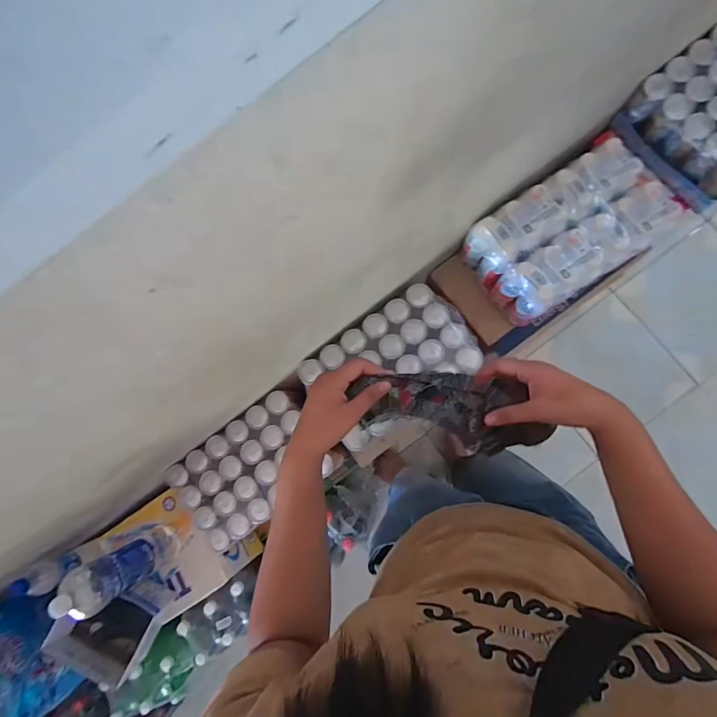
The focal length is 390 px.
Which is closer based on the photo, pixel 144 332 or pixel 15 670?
pixel 144 332

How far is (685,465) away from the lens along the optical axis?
1.284 metres

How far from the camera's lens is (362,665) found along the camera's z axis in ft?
0.715

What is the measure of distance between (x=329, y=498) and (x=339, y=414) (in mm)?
709

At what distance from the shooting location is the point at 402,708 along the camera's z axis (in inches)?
7.76

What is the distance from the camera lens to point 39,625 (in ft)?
2.794

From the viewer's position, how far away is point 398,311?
2.773ft

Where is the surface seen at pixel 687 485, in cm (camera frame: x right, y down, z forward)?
(107.2, 41.4, 127.9)

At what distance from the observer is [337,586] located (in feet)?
3.546

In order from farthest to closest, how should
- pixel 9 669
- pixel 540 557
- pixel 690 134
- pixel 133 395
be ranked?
pixel 9 669 → pixel 690 134 → pixel 133 395 → pixel 540 557

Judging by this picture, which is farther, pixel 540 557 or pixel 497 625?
pixel 540 557

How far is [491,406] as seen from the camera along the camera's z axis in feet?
1.494

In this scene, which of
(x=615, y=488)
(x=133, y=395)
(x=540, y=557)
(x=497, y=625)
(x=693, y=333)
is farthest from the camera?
(x=693, y=333)

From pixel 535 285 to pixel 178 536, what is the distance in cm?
98.3

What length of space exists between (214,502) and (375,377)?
24.79 inches

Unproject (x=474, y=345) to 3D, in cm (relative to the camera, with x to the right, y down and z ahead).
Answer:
(24.6, -2.8, 83.3)

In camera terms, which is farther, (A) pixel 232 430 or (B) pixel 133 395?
(A) pixel 232 430

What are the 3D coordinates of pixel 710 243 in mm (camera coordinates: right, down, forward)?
(1184, -385, 1320)

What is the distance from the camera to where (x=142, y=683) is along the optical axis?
3.500ft

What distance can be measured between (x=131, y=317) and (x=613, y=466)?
1.651 ft

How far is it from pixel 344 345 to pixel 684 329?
1.310 metres

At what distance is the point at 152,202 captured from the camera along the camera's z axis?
266mm

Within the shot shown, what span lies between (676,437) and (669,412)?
8.5 cm
